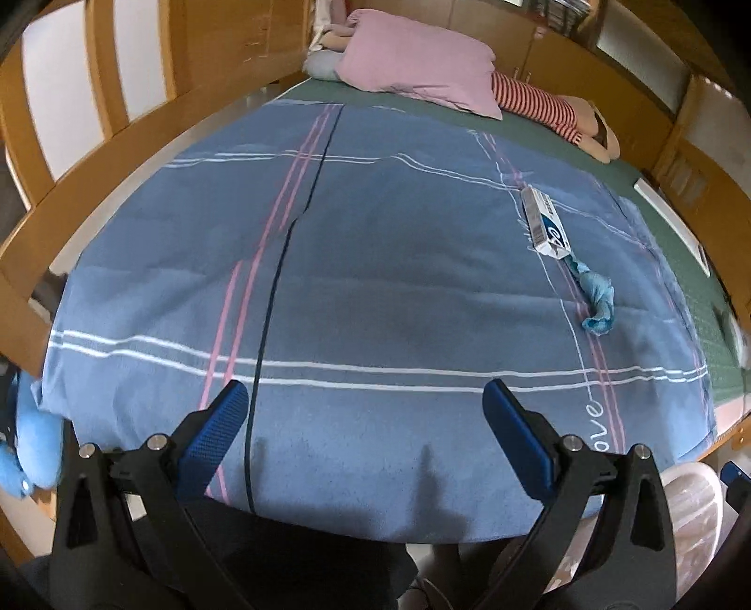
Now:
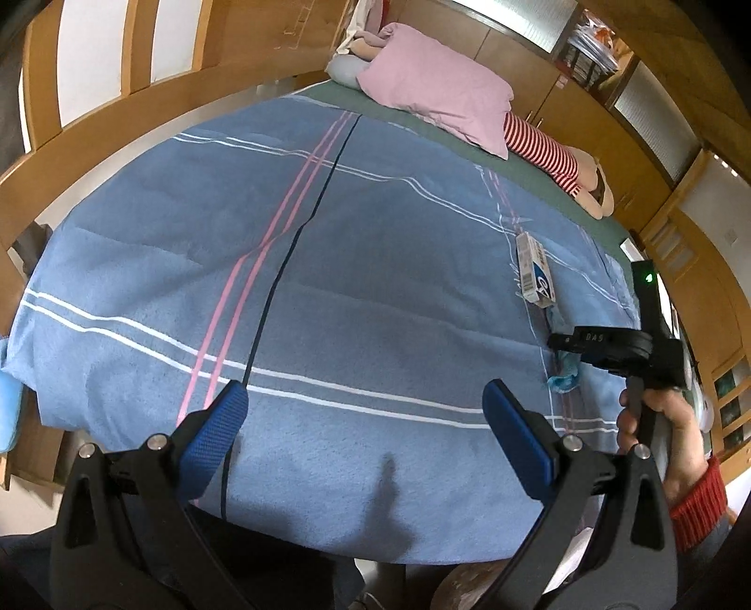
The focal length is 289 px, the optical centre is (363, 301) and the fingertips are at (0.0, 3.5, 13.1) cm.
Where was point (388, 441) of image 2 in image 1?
[404, 416]
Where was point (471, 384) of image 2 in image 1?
[486, 347]
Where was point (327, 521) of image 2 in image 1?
[352, 505]
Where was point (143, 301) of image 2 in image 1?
[155, 318]
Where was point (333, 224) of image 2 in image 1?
[327, 214]
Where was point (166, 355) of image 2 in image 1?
[181, 363]
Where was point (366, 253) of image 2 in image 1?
[363, 235]
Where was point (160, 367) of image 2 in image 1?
[176, 375]
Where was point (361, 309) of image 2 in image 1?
[364, 289]
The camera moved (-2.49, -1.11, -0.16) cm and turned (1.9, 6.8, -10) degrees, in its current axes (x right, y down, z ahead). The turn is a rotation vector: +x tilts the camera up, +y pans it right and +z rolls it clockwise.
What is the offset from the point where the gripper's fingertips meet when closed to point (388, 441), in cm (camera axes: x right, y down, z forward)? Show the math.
In image 1: (404, 416)
Lens distortion: small
Without the rotation = (404, 416) rotated by (-1.9, -6.8, 10) degrees = (348, 429)
Parallax in x = 348 − 388 = -40 px
Pixels from centre = 348 − 363 = -15 px
Depth = (focal length × move right − pixels from centre × move ahead) ÷ parallax = (289 × (-2.49) − (-15) × (-0.16)) ÷ (-40) = (-719.61 − 2.4) ÷ (-40) = -722.01 ÷ (-40) = 18.1 cm
Right of the camera ≈ 1.7 cm
Down from the camera ≈ 9.6 cm
Offset = (right, down, depth) − fingertips = (1.7, 9.6, 18.1) − (0.0, 3.5, 13.1) = (1.7, 6.1, 5.0) cm
Between the fingers? no
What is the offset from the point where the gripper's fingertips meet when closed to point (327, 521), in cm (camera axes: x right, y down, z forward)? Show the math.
In image 1: (352, 505)
Lens distortion: large, but it mostly cancels out here
Without the rotation = (352, 505) rotated by (-1.9, -6.8, 10) degrees = (279, 516)
Parallax in x = 279 − 327 = -48 px
Pixels from centre = 279 − 363 = -84 px
Depth = (focal length × move right − pixels from centre × move ahead) ÷ parallax = (289 × (-2.49) − (-84) × (-0.16)) ÷ (-48) = (-719.61 − 13.44) ÷ (-48) = -733.05 ÷ (-48) = 15.3 cm
Right of the camera ≈ -2.4 cm
Down from the camera ≈ 14.9 cm
Offset = (right, down, depth) − fingertips = (-2.4, 14.9, 15.3) − (0.0, 3.5, 13.1) = (-2.4, 11.4, 2.2) cm
Between the fingers? no
